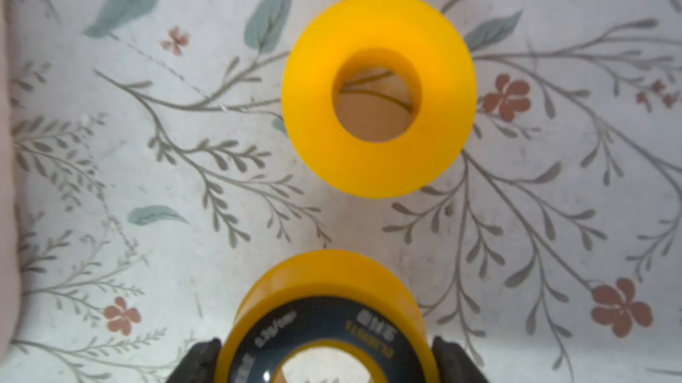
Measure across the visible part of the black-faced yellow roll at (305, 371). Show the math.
True size ≈ 5.1 cm
Edge pixels: (216, 371), (437, 371)
Size in pixels = 437 - 216 = 221 px
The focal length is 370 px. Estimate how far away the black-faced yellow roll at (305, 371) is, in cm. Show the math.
Depth = focal length × true size / size in pixels = 370 × 5.1 / 221 = 8.5 cm
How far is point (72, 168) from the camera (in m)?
0.148
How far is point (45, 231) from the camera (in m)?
0.149
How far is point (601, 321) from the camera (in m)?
0.127
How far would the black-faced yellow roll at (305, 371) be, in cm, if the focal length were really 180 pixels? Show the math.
Depth = focal length × true size / size in pixels = 180 × 5.1 / 221 = 4.2 cm
